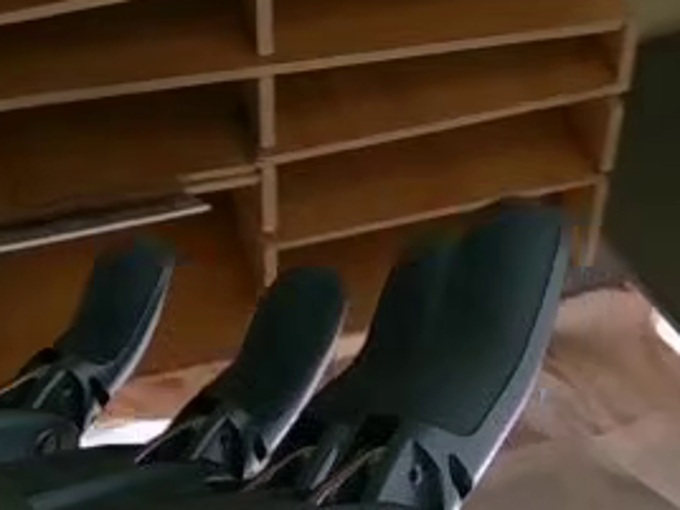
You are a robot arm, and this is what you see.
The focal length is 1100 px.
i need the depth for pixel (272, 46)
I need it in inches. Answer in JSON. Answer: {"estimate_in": 10.2}
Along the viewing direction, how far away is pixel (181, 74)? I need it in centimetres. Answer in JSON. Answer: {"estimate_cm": 25.1}
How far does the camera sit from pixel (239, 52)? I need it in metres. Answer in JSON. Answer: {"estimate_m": 0.257}
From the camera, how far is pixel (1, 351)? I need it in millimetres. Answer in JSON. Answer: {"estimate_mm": 288}
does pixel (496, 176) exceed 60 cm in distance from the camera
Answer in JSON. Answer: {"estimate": false}
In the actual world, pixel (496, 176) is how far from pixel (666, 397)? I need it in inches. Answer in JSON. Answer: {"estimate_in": 24.7}
